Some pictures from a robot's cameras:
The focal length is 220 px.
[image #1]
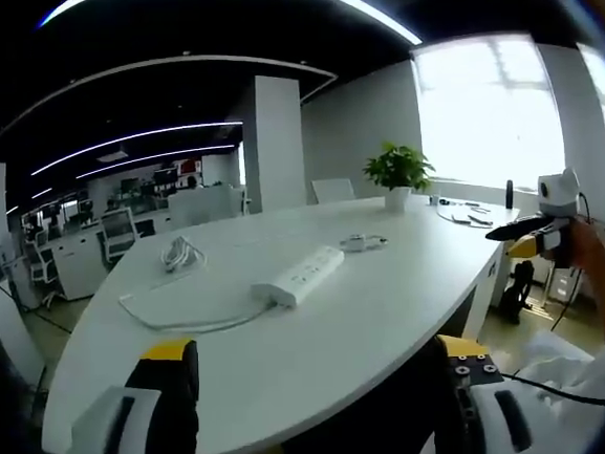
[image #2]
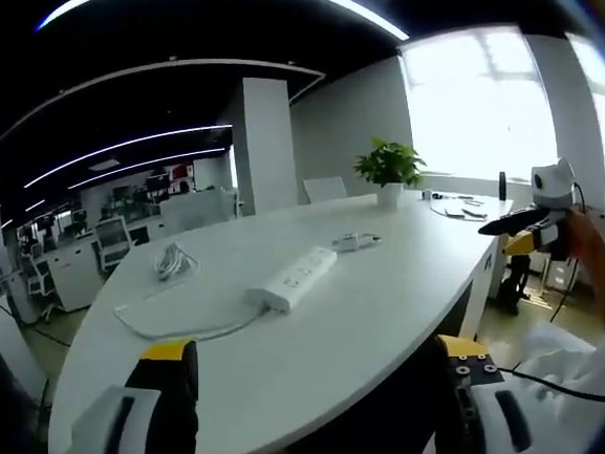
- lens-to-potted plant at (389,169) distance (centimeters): 99
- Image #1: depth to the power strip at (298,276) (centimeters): 36
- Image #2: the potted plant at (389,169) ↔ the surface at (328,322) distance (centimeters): 90
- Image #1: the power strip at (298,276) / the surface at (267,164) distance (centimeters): 288
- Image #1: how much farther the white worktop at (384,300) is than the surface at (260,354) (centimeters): 9
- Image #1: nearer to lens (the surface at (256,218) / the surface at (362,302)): surface at (362,302)
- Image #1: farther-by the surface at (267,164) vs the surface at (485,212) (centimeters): 208
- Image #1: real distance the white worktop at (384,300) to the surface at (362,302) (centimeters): 4
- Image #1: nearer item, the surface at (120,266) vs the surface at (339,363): surface at (339,363)
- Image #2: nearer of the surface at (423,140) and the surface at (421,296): surface at (421,296)
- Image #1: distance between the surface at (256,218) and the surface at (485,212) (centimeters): 129
